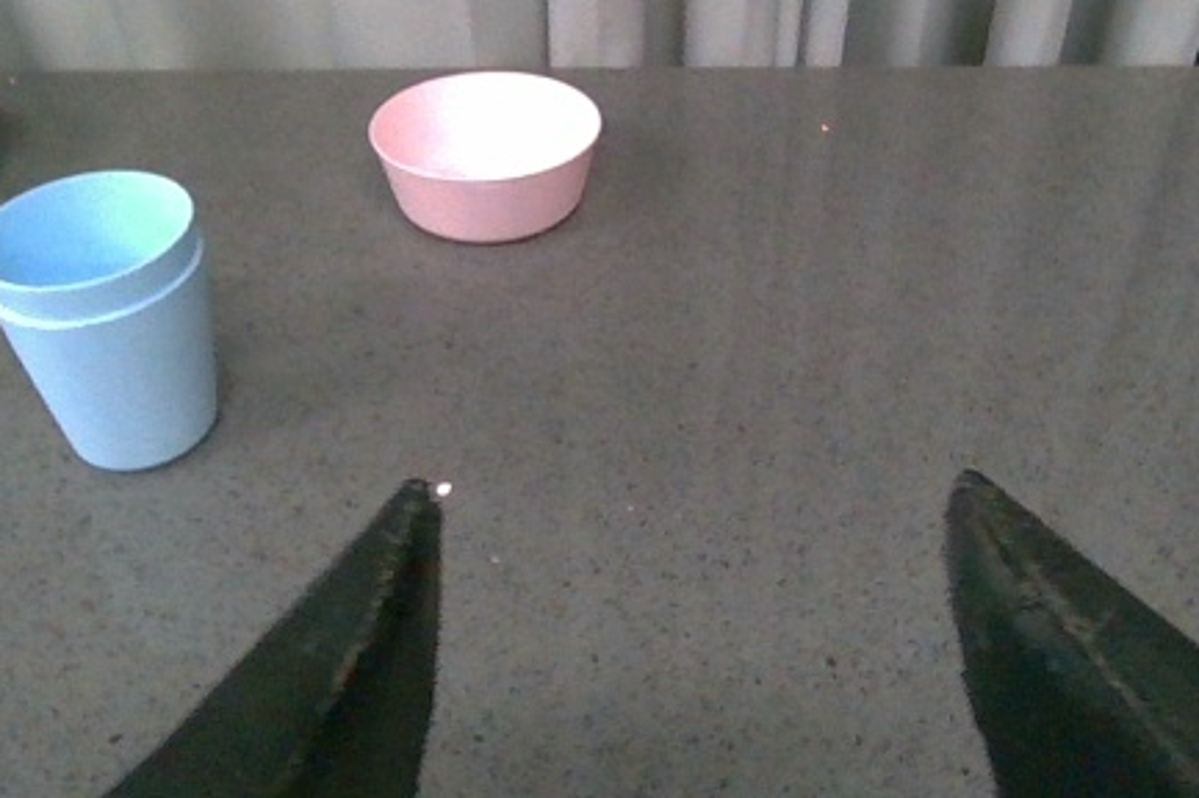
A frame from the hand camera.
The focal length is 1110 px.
The pink bowl sits 62.9 cm from the camera.
The width across the pink bowl works out to 11.2 cm.
